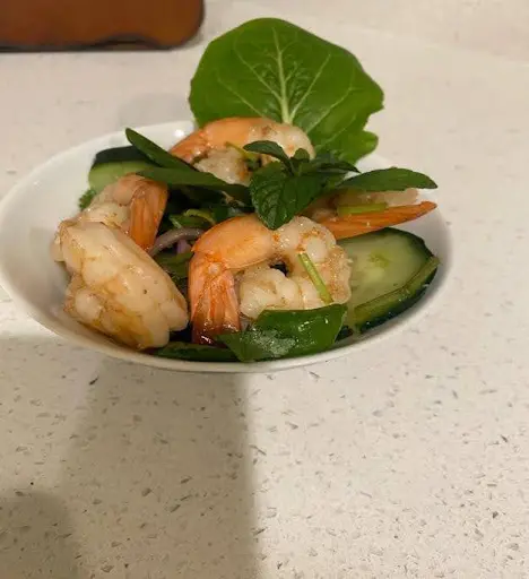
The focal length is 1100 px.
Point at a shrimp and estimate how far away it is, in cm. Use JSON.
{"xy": [259, 274], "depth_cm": 33.0}
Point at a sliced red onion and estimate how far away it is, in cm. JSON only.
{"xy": [174, 239], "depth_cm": 35.0}
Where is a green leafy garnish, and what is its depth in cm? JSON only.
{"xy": [288, 84], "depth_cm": 40.1}
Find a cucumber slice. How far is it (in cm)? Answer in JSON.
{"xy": [386, 275], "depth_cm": 34.4}
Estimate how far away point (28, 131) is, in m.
0.465
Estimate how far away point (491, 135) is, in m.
0.494
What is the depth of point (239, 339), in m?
0.309
